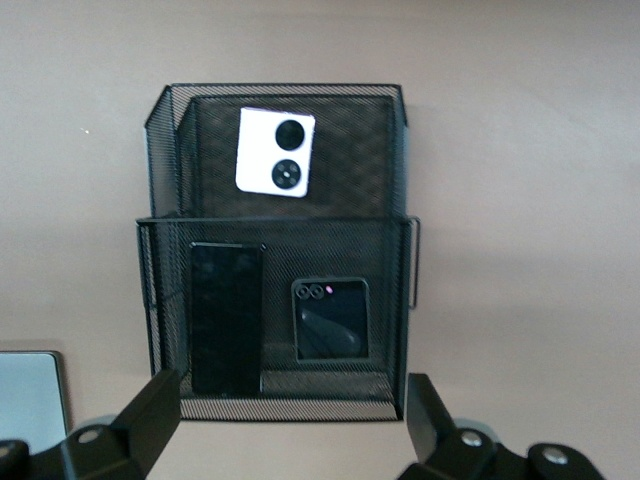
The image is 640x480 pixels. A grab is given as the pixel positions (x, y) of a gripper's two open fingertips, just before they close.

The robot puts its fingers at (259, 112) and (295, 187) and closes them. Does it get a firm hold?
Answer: No

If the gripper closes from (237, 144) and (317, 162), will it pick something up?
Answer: Yes

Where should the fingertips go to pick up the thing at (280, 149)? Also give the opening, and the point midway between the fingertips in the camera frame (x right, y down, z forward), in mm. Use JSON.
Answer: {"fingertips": [[236, 151], [317, 159]], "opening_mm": 90, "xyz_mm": [-50, -95, 426]}

